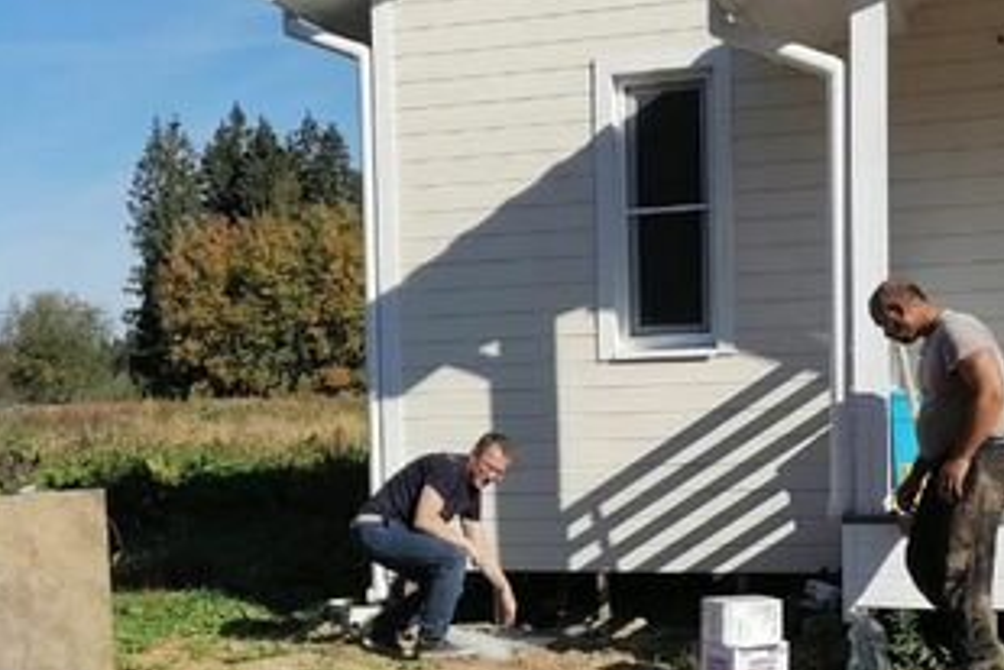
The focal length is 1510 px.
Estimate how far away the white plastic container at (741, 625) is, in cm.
678.5
